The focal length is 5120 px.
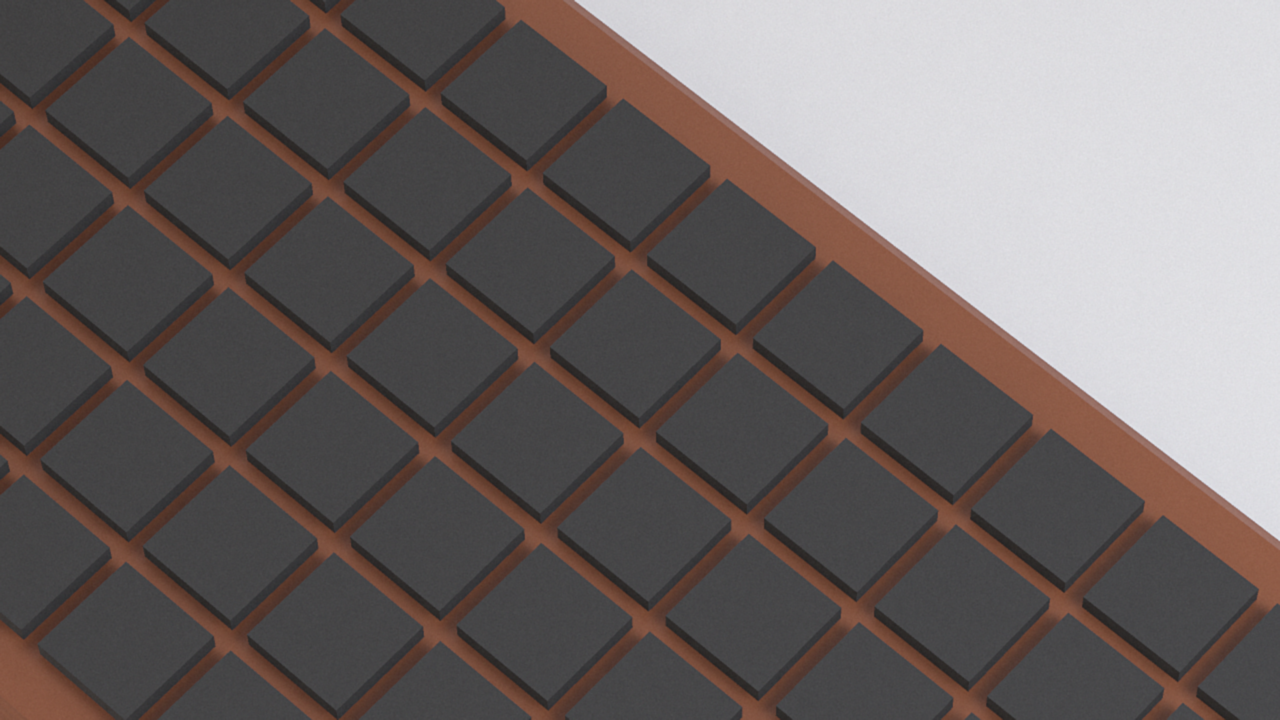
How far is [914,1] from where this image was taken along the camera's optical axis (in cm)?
72.3

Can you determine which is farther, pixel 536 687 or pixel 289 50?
pixel 289 50

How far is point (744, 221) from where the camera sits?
68.6 cm

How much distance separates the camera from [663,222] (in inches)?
27.13

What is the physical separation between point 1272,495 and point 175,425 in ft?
0.480

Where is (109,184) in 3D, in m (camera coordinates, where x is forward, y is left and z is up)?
(0.693, 0.072, 0.024)

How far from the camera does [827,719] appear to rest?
0.650 meters

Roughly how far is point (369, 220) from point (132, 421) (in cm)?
4.4

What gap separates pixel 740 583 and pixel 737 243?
0.167ft

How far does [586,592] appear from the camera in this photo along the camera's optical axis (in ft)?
2.162

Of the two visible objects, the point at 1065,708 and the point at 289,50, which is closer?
the point at 1065,708

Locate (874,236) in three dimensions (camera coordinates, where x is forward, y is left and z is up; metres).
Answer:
(0.688, -0.032, 0.017)

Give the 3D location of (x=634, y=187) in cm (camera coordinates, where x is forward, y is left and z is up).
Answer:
(68.8, 0.1, 2.3)

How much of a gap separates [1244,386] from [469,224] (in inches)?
4.21

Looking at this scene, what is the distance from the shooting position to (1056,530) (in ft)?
2.173

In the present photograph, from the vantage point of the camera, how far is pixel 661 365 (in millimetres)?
675

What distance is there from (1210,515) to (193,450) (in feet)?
0.436

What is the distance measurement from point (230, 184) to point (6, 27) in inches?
1.60

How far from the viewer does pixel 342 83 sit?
0.697 metres

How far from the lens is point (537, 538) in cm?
66.6
